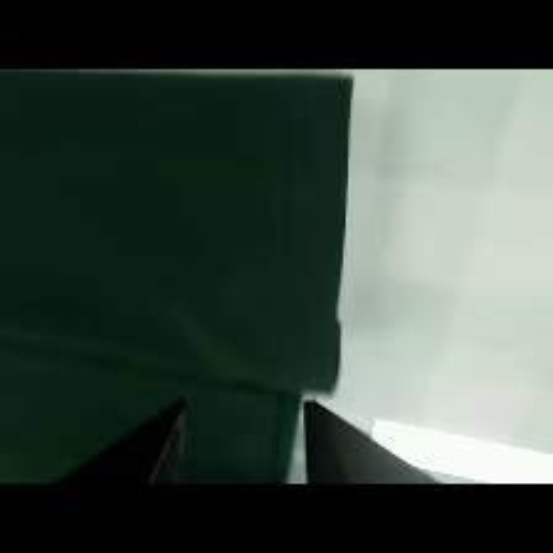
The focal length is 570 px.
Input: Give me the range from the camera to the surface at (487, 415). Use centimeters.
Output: 25.8 cm
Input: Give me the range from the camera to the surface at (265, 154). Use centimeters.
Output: 22.0 cm
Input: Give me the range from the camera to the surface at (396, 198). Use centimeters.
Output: 21.7 cm
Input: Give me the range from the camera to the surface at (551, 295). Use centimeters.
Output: 22.5 cm
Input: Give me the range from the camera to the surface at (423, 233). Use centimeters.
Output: 22.2 cm
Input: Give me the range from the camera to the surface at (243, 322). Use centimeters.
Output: 25.7 cm
